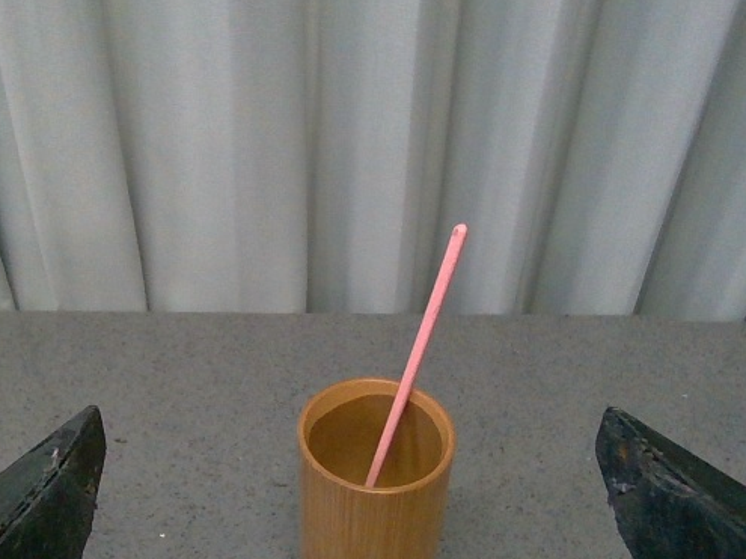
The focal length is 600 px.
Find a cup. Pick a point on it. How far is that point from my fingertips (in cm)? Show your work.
Where the fingertips would meet: pixel (337, 422), depth ≈ 10.0 cm
Cup: pixel (371, 540), depth ≈ 29.3 cm
Forward = object depth − fingertip depth = 29.3 − 10.0 = 19.3 cm
Right of the fingertips ≈ 3.2 cm
Down from the fingertips ≈ 10.2 cm
Straight-line distance = √(forward² + right² + down²) = √(19.3² + 3.2² + 10.2²) = 22.1 cm
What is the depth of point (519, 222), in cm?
59.6
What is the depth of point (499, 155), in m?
0.577
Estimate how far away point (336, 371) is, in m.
0.554
